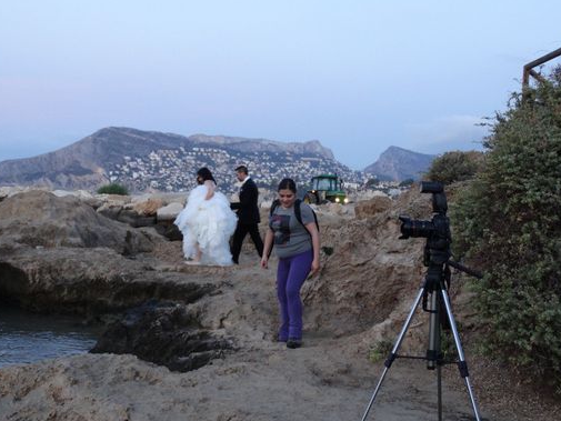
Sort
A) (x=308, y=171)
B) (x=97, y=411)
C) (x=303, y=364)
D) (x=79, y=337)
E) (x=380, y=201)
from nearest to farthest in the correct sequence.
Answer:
(x=97, y=411) < (x=303, y=364) < (x=79, y=337) < (x=380, y=201) < (x=308, y=171)

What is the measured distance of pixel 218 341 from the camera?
7167mm

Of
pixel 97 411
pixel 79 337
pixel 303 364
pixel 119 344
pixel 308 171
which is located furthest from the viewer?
pixel 308 171

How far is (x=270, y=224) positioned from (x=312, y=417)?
2768 millimetres

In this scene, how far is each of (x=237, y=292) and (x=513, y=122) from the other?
4.71m

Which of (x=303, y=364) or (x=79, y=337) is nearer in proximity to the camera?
(x=303, y=364)

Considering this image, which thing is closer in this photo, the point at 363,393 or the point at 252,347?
the point at 363,393

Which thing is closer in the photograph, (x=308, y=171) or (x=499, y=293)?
(x=499, y=293)

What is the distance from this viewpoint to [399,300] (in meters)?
7.73

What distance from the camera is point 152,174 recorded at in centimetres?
6091

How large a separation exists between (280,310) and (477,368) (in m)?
2.52

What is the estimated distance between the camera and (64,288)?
35.7 feet

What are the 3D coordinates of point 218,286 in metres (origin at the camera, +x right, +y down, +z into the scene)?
(-0.93, 1.13, 10.10)

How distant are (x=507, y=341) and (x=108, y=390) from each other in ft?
9.86

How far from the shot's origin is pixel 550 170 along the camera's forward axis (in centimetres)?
528

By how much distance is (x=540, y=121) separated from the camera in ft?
18.4

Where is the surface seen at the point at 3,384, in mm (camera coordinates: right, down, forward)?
(-2166, 1366, 5209)

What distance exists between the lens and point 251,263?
1280cm

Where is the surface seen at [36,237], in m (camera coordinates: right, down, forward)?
(-4.62, 0.51, 12.60)

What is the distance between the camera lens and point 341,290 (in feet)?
27.2

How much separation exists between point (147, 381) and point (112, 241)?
377 inches

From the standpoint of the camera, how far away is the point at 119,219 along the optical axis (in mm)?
20292

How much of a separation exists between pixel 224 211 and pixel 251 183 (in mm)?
813
